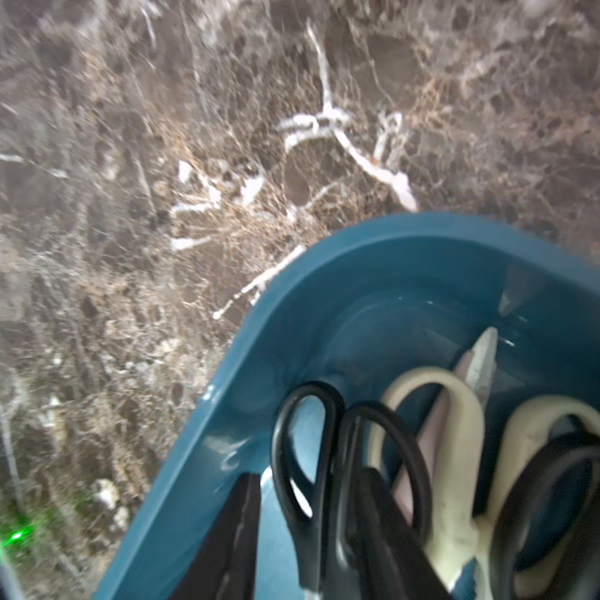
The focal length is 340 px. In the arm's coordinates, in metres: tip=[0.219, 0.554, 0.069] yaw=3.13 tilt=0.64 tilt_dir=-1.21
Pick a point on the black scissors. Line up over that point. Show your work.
Black scissors: pixel (322, 534)
Going straight down, the gripper lands at: (321, 462)
Gap right in the picture ~ 0.000 m
Gap up in the picture ~ -0.023 m
Picture right, in the arm's axes = (cos(yaw), sin(yaw)) = (cos(3.13), sin(3.13)) = (-1.000, 0.012)
Picture up, in the arm's axes = (-sin(yaw), cos(yaw)) = (-0.012, -1.000)
Move = gap right * picture right + gap up * picture up = 0.000 * (-1.000, 0.012) + (-0.023) * (-0.012, -1.000) = (0.000, 0.023) m
Target = tip + move = (0.219, 0.554) + (0.000, 0.023) = (0.219, 0.577) m
Distance to move = sqrt(0.000**2 + 0.023**2) = 0.023 m
Lined up before moving (within 0.02 m)? 0.023 >= 0.02, so no
